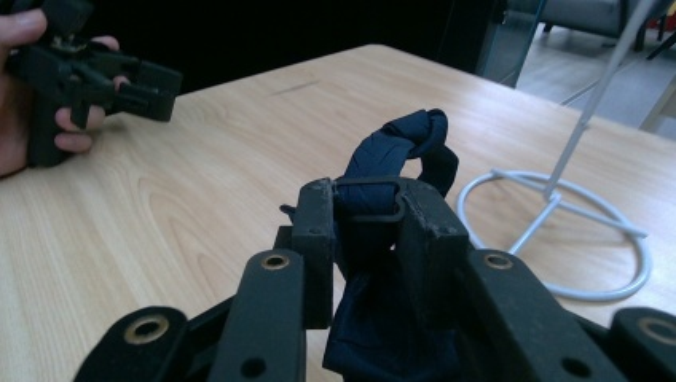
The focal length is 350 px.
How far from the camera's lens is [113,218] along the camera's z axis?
268mm

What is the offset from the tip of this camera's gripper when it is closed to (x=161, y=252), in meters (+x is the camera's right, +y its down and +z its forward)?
(-0.132, 0.037, 0.131)

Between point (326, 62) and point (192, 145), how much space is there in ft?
0.93

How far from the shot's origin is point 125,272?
9.02 inches

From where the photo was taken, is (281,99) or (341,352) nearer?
(341,352)

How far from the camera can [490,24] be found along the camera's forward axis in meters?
1.30

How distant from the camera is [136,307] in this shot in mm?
210

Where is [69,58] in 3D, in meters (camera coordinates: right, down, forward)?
(-0.211, -0.105, 0.271)

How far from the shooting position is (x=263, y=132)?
37.5 centimetres

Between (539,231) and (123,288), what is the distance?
0.983 ft

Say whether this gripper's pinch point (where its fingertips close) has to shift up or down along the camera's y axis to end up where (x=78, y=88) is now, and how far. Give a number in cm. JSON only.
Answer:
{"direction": "up", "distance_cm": 7.9}

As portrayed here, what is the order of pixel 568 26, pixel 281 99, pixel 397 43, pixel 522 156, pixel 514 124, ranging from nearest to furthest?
pixel 522 156, pixel 514 124, pixel 281 99, pixel 397 43, pixel 568 26

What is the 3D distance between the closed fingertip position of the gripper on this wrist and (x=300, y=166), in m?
0.22

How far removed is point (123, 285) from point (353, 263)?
0.19 meters

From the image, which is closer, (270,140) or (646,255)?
(646,255)

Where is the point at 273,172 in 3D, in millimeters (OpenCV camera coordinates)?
(-59, -16, 319)

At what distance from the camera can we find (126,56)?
13.41 inches

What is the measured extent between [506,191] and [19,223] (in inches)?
15.50

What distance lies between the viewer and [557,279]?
0.23 meters

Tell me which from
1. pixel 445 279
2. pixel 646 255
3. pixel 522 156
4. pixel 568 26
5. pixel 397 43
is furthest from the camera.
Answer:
pixel 568 26

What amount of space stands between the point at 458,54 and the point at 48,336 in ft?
4.80

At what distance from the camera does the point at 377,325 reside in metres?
0.10

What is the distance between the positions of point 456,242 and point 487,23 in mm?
1485

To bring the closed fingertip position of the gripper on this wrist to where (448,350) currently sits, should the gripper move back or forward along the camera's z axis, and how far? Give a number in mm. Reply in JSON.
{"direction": "back", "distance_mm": 25}

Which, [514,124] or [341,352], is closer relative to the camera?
[341,352]

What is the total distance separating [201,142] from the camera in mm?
357

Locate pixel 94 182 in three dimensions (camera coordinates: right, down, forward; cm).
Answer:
(-21.3, -0.7, 30.3)
